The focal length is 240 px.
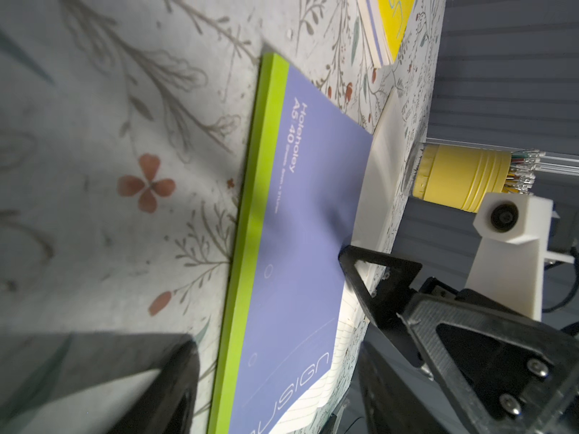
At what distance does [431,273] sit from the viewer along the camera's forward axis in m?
0.735

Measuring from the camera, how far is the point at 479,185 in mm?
451

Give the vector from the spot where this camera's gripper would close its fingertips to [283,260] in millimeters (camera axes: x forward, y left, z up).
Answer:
(37, -1, 28)

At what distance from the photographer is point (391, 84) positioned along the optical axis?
9.70 inches

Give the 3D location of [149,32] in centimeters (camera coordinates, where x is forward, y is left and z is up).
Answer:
(5.4, 3.2, 3.9)

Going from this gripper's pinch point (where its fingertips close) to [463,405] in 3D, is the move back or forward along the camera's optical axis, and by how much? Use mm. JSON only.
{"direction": "forward", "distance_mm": 24}

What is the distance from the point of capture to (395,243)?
31.31 inches

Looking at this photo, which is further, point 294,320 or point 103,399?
point 294,320

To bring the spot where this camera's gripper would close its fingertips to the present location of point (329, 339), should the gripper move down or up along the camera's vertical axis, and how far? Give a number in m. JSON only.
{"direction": "down", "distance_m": 0.076}

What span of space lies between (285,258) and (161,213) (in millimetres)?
77

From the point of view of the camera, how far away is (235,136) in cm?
8.5

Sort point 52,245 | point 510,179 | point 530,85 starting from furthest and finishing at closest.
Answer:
point 530,85 → point 510,179 → point 52,245

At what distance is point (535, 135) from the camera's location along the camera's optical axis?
65.1 centimetres

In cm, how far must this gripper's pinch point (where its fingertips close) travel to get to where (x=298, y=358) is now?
11.7

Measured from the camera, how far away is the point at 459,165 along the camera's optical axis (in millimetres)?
466

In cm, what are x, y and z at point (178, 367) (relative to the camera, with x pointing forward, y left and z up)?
(7.8, 3.6, -4.6)

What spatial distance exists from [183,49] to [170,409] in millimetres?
95

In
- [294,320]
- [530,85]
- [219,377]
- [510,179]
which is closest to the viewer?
[219,377]

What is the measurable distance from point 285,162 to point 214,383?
0.336ft

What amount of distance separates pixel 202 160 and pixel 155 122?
18 millimetres

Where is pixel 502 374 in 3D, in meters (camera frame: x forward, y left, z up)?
(0.125, -0.104, -0.072)

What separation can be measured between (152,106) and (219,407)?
12.3 cm

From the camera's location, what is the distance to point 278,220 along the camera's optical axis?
117mm

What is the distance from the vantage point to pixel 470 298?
179 millimetres

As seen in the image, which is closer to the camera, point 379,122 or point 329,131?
point 329,131

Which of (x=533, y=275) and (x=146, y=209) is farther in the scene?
(x=533, y=275)

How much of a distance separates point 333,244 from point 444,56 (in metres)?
0.569
